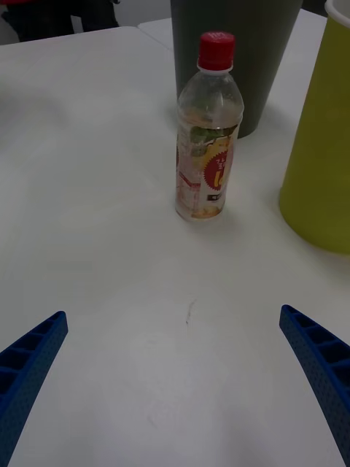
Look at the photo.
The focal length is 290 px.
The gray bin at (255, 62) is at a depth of 15.9 inches.
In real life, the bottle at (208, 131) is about 7.9 inches long.
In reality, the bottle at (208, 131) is 2.5 inches wide.
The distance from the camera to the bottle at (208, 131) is 11.1 inches.
